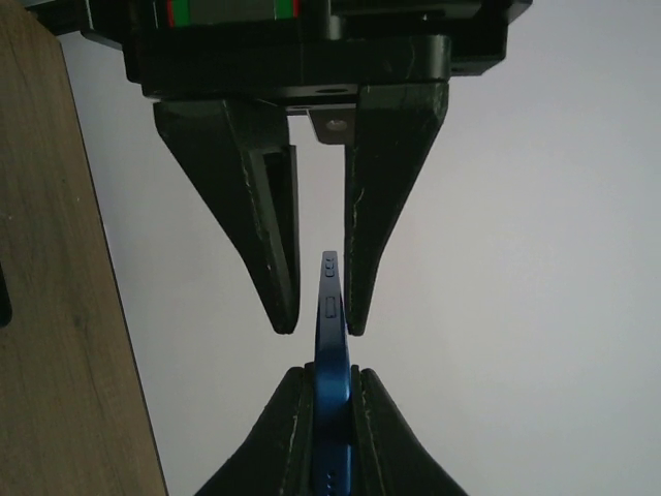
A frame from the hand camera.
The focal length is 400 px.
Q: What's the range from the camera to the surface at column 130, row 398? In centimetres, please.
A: 47.4 cm.
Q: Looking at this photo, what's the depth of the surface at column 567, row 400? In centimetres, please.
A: 53.6 cm.
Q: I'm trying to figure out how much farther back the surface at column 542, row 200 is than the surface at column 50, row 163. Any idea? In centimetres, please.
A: 11.2 cm.
